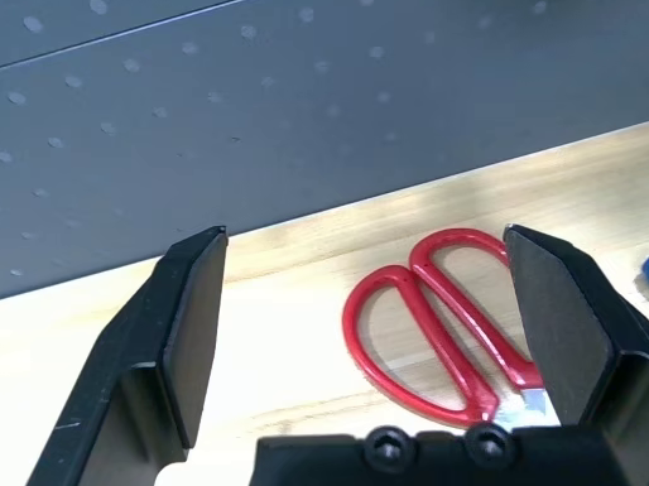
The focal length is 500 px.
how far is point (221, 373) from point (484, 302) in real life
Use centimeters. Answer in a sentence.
The real-world distance between point (484, 302) and point (221, 373) is approximately 13 centimeters.
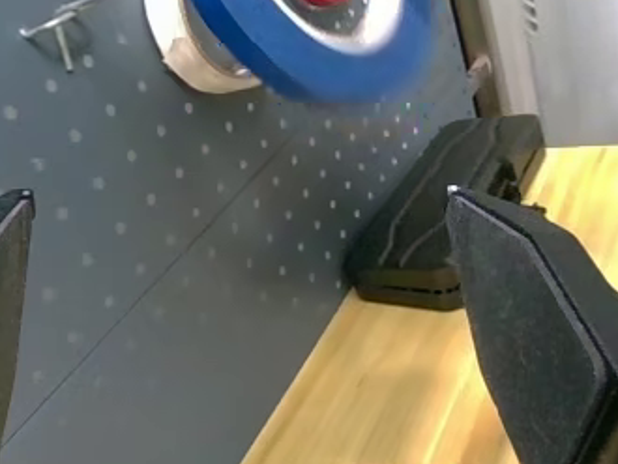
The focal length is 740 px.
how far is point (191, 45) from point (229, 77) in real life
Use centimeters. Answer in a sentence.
The real-world distance between point (229, 77) and point (191, 45) is approximately 4 centimeters.
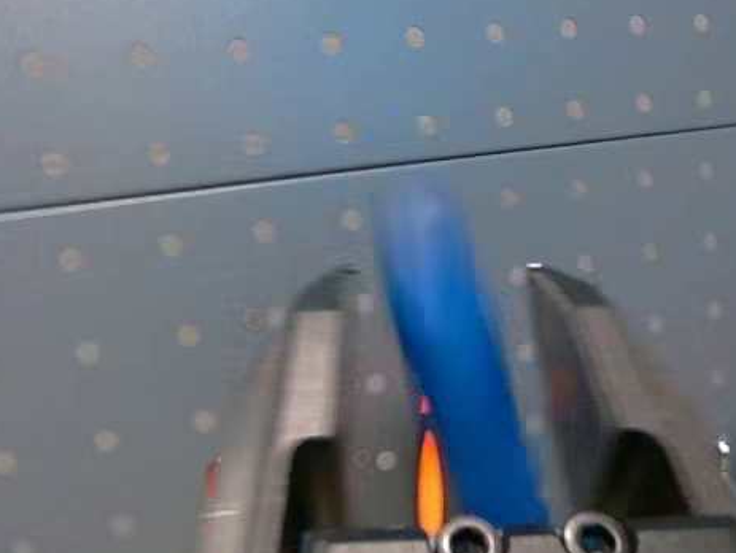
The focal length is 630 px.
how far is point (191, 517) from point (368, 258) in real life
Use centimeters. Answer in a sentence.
The real-world distance between point (368, 258) and point (191, 517) is approximately 8 centimeters.
